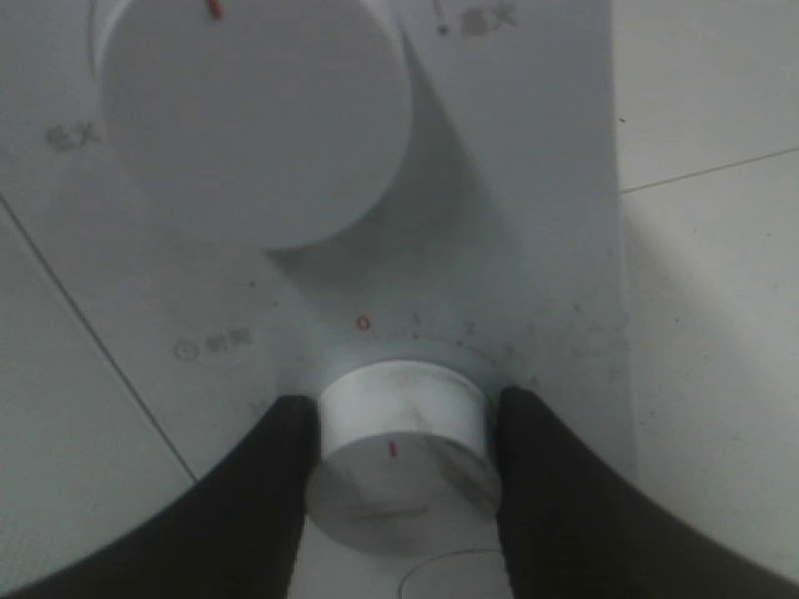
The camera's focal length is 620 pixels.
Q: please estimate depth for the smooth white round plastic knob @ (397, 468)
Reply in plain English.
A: Around 10.8 centimetres.
